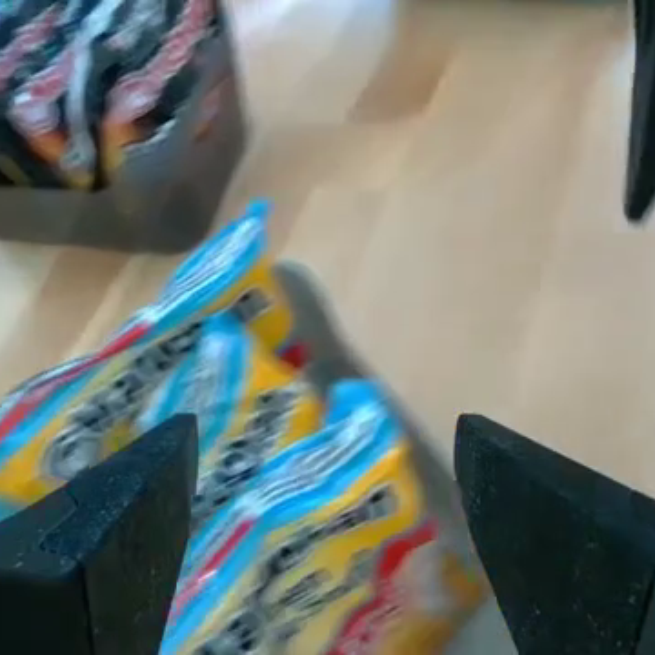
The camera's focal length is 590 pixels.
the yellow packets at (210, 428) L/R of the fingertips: Left
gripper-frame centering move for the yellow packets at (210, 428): Left: 30 mm, down: 39 mm
